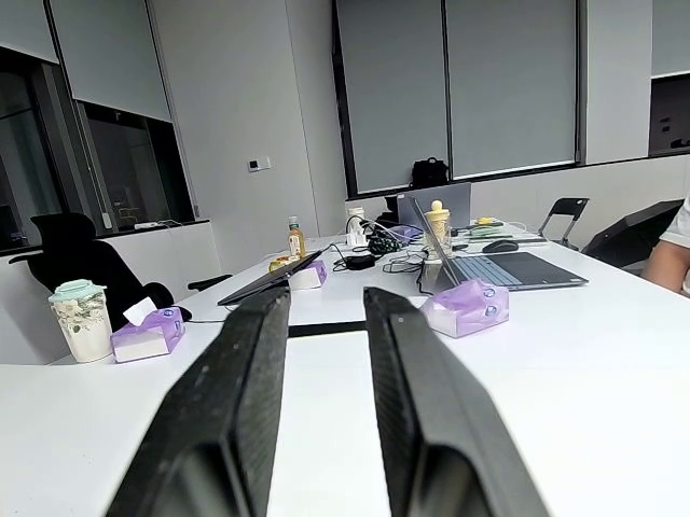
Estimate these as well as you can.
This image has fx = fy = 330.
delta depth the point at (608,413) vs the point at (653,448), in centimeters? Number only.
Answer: 4.8
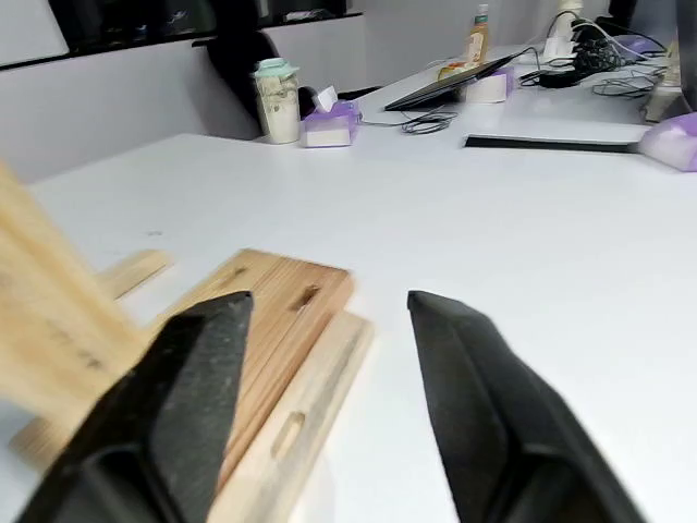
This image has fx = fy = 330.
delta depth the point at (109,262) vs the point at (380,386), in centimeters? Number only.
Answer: 17.0
